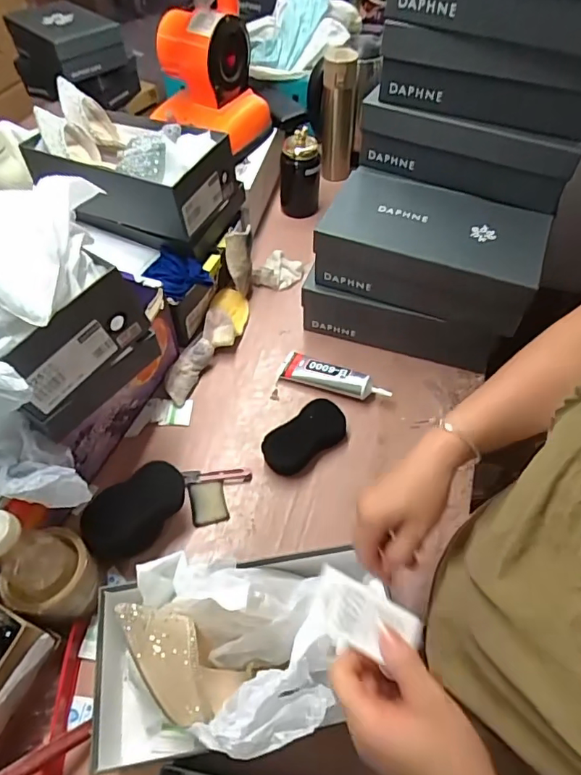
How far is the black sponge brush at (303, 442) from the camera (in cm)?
70.6
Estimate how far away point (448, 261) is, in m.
0.684
